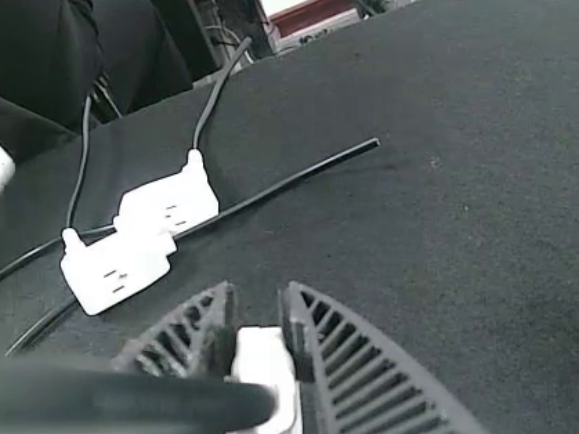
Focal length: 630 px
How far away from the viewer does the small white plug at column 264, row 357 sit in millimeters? About 123mm.
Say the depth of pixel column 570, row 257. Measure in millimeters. About 267mm.
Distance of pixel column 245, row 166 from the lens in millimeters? About 375mm.
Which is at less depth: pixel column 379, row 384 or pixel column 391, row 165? Pixel column 379, row 384.
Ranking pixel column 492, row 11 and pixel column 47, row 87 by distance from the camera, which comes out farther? Pixel column 47, row 87.
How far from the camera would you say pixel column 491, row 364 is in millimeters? About 248mm.
